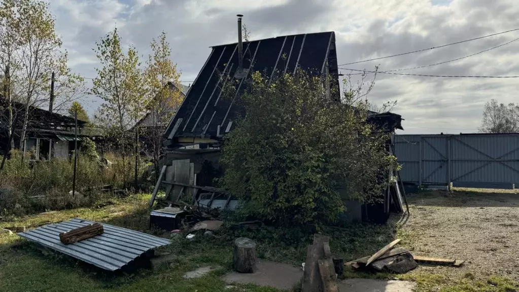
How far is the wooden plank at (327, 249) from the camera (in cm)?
486.7
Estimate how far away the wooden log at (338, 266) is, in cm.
521.1
